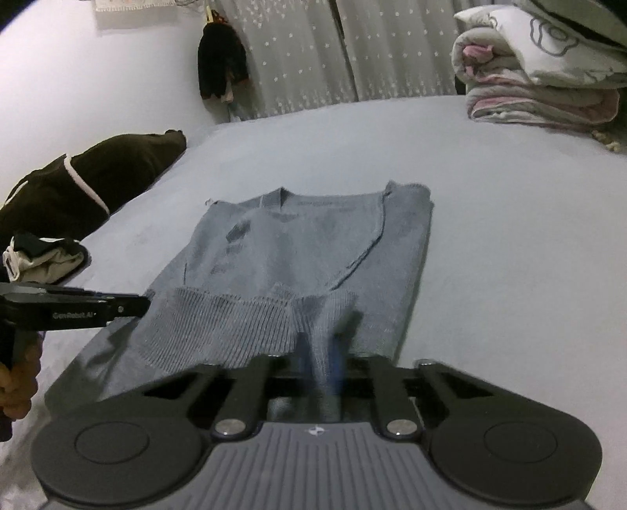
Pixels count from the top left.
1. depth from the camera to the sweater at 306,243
27.2 centimetres
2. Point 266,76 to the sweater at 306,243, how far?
261.6 centimetres
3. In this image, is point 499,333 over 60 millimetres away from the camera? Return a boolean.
true
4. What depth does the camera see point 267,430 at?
5.5 centimetres
